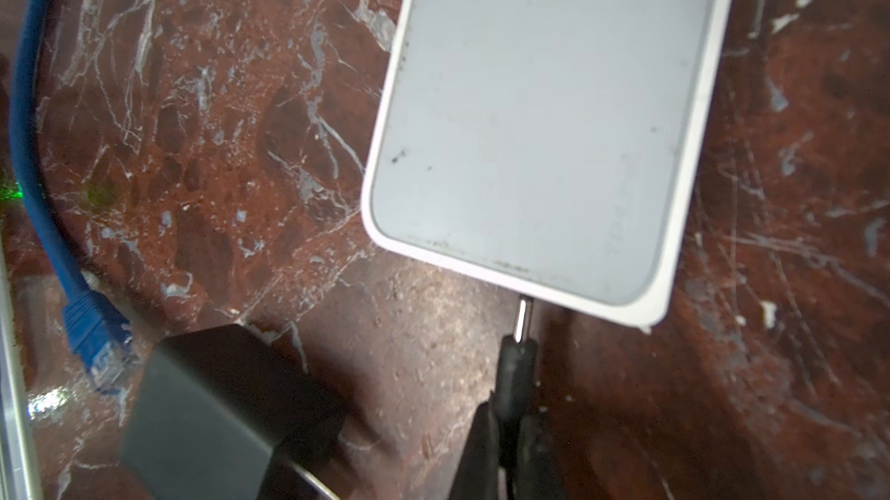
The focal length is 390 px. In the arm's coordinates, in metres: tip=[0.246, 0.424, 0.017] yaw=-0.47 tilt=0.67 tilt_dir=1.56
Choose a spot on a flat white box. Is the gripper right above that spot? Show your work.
Flat white box: at (549, 59)
Spot straight below the gripper: (506, 411)
Error right in the picture ~ 0.018 m
Error up in the picture ~ 0.075 m
Picture right, in the arm's axes = (cos(yaw), sin(yaw)) = (cos(-0.47), sin(-0.47)) = (0.892, -0.453)
Picture up, in the arm's axes = (-sin(yaw), cos(yaw)) = (0.453, 0.892)
Move = error right * picture right + error up * picture up = 0.018 * (0.892, -0.453) + 0.075 * (0.453, 0.892) = (0.050, 0.059) m
New position = tip + move = (0.246, 0.424) + (0.050, 0.059) = (0.296, 0.483) m
Distance to move = sqrt(0.050**2 + 0.059**2) = 0.077 m
Lined up (within 0.02 m)? 0.077 >= 0.02, so no
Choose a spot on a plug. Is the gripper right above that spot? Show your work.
Plug: at (517, 364)
Spot straight below the gripper: (506, 411)
Error right in the picture ~ 0.008 m
Error up in the picture ~ 0.015 m
Picture right, in the arm's axes = (cos(yaw), sin(yaw)) = (cos(-0.47), sin(-0.47)) = (0.892, -0.453)
Picture up, in the arm's axes = (-sin(yaw), cos(yaw)) = (0.453, 0.892)
Move = error right * picture right + error up * picture up = 0.008 * (0.892, -0.453) + 0.015 * (0.453, 0.892) = (0.014, 0.010) m
New position = tip + move = (0.246, 0.424) + (0.014, 0.010) = (0.260, 0.434) m
Distance to move = sqrt(0.014**2 + 0.010**2) = 0.017 m
Lined up (within 0.02 m)? 0.017 < 0.02, so yes
